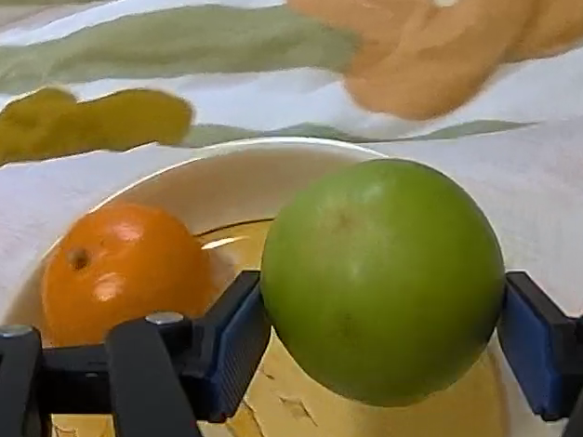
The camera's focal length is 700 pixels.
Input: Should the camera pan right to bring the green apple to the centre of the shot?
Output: Yes
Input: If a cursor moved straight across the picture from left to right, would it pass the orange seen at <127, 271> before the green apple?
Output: Yes
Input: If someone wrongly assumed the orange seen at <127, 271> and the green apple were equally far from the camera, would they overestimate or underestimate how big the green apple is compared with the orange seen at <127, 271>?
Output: Overestimate
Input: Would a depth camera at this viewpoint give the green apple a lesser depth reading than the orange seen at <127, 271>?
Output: Yes
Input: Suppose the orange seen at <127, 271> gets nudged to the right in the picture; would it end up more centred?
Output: Yes
